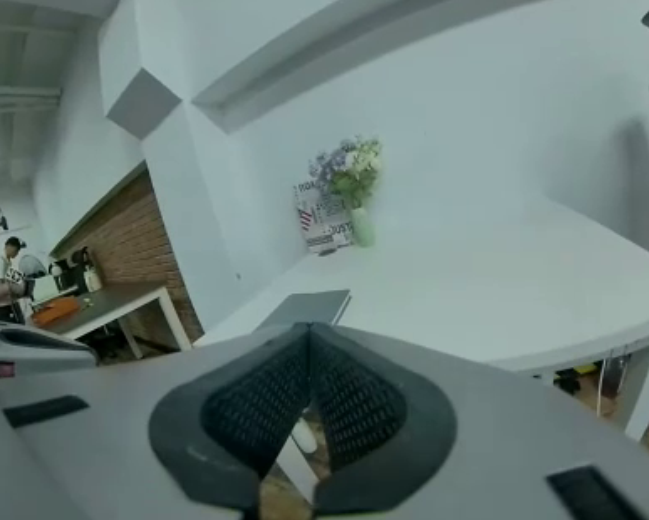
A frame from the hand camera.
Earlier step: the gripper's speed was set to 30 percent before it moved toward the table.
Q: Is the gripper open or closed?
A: The gripper's fingers look closed, with their tips meeting and nothing clearly held between them.
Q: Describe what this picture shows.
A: A gripper with dark textured fingers points toward a white table holding a flat grey object, a vase of flowers and a printed item with lettering, while a person stands in the background at the left near a brick wall.
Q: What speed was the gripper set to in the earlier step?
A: The gripper's speed was set to 30 percent.
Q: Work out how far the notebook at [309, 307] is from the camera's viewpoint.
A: 0.499 meters
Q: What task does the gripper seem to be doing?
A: It seems to be approaching the flat grey object at the edge of the white table, perhaps to pick it up or move it.
